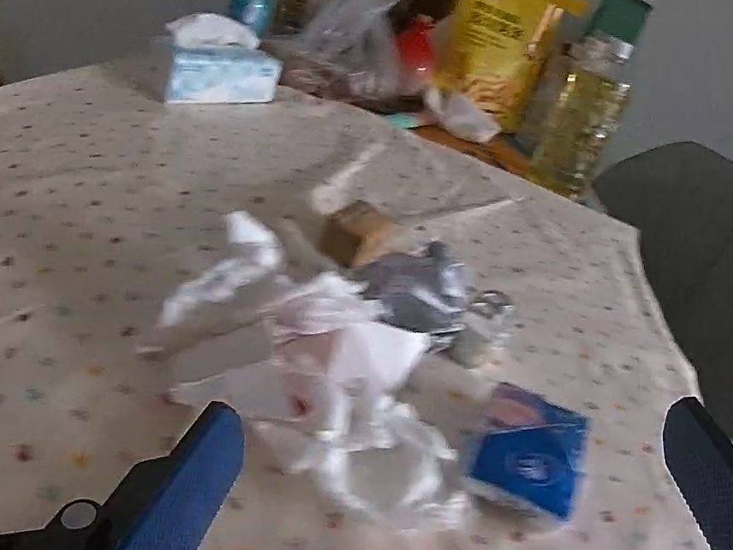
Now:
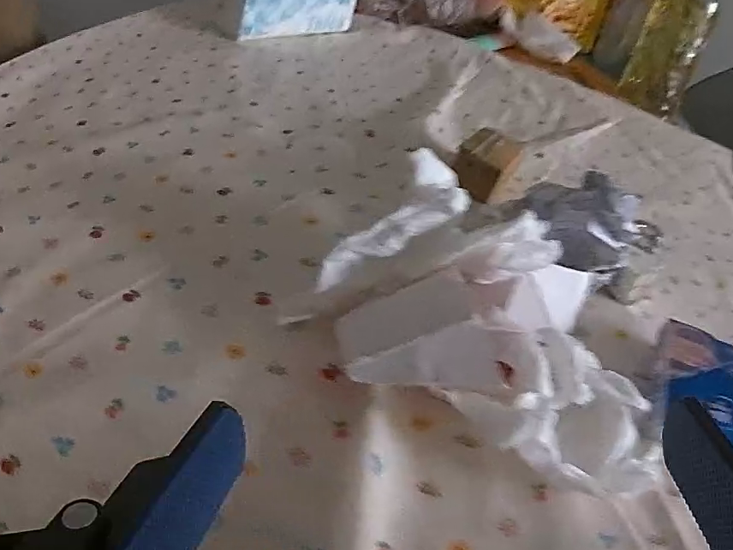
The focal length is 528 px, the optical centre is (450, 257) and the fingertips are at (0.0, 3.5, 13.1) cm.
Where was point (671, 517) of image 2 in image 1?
out of view
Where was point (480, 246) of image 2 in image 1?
[294, 299]
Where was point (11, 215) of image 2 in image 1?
out of view
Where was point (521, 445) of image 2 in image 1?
[312, 475]
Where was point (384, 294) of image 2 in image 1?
[219, 334]
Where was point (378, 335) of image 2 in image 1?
[202, 367]
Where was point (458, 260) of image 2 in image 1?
[274, 310]
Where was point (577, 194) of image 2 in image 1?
[415, 261]
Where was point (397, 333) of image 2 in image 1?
[215, 366]
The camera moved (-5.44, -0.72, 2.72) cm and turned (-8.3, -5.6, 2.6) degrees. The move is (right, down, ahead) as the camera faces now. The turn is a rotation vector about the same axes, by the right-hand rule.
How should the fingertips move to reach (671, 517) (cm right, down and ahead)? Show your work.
Match in image 1: out of view, so can't triangulate
Depth ≈ 17.6 cm
Right of the camera ≈ 8.7 cm
Down from the camera ≈ 10.2 cm
From the fingertips = (right, down, depth) - fingertips = (8.7, 10.2, 17.6) - (0.0, 3.5, 13.1) = (8.7, 6.7, 4.5) cm
Between the fingers? no
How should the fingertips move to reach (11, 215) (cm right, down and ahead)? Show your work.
Match in image 1: out of view, so can't triangulate
Depth ≈ 19.2 cm
Right of the camera ≈ -21.6 cm
Down from the camera ≈ -2.1 cm
From the fingertips = (right, down, depth) - fingertips = (-21.6, -2.1, 19.2) - (0.0, 3.5, 13.1) = (-21.6, -5.6, 6.1) cm
Between the fingers? no
